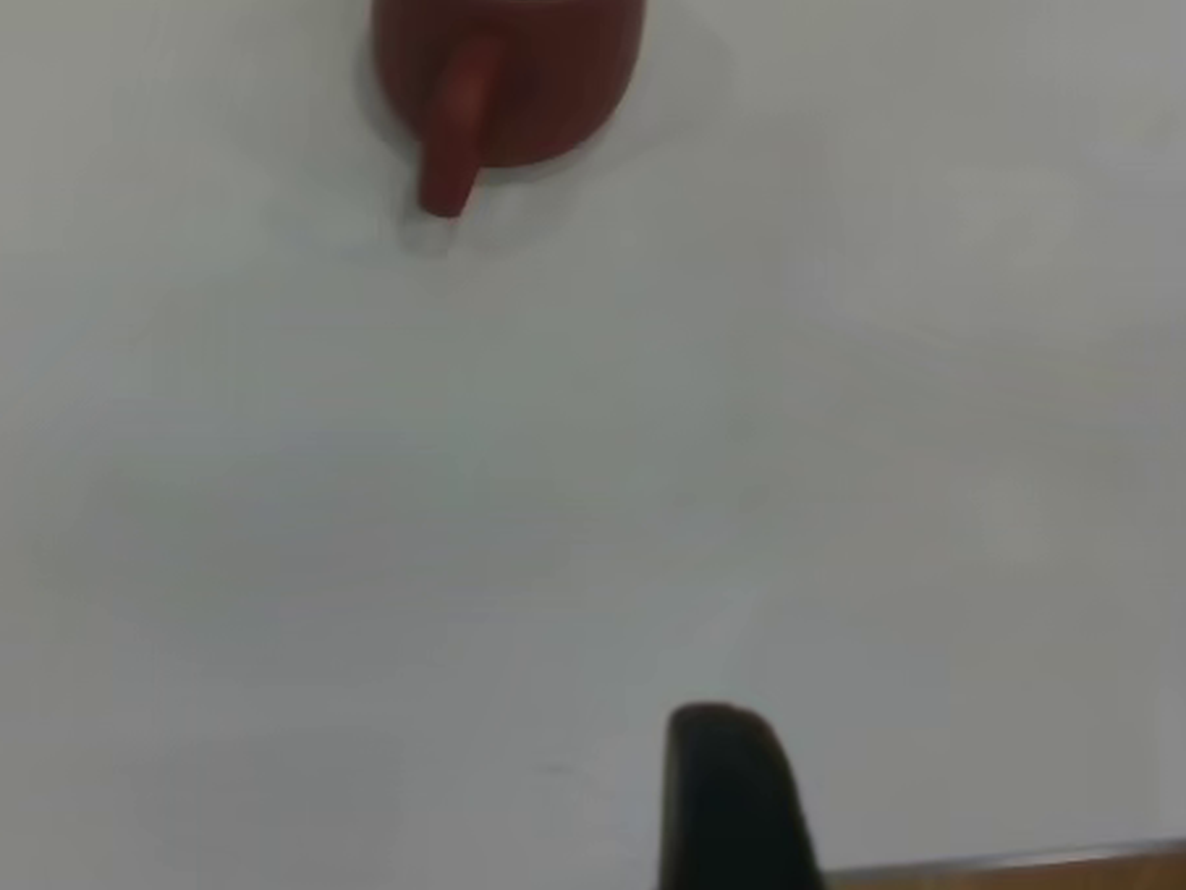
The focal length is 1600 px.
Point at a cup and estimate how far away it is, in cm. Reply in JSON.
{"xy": [511, 9], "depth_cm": 49.6}
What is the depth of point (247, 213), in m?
0.557
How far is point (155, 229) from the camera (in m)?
0.553
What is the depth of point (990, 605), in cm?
50.2
